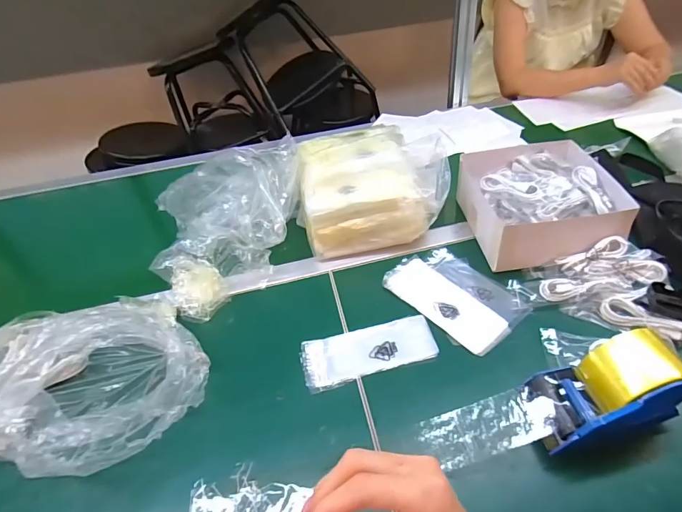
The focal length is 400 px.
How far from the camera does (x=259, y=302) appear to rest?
24.95 inches

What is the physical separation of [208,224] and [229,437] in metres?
0.31

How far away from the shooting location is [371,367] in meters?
0.52

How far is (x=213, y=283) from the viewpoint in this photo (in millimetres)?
619

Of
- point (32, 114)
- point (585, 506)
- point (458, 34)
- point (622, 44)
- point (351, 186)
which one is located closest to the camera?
point (585, 506)

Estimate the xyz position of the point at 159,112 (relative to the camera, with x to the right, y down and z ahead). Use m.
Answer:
(-0.894, -0.713, 2.093)

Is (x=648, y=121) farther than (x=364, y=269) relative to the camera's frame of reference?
Yes

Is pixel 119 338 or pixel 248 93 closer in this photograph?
pixel 119 338

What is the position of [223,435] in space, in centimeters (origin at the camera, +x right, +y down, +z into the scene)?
(-14.7, 22.8, 52.9)

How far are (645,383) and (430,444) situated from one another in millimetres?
220

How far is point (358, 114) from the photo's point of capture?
5.736ft

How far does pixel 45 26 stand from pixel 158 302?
1.48 metres

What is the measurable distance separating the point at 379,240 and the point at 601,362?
0.35m

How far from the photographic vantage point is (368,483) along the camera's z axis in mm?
241

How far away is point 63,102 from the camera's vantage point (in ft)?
5.91

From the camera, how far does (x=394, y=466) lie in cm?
25.0

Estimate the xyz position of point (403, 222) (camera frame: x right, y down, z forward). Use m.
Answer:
(0.100, -0.053, 0.628)

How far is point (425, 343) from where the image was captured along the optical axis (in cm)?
52.6

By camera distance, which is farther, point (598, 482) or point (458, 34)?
point (458, 34)

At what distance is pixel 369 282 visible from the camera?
24.27 inches

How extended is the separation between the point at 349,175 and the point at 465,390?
0.36m

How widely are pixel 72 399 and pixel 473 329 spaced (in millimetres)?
518

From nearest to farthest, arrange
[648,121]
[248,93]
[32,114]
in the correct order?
[648,121] → [248,93] → [32,114]
